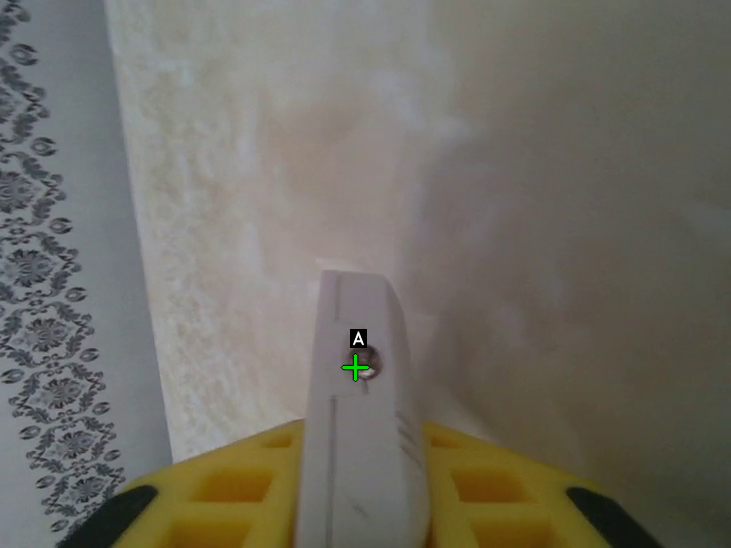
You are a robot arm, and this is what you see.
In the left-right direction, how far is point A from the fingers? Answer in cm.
left by 0.1
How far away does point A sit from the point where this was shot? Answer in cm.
7.2
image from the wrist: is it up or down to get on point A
up
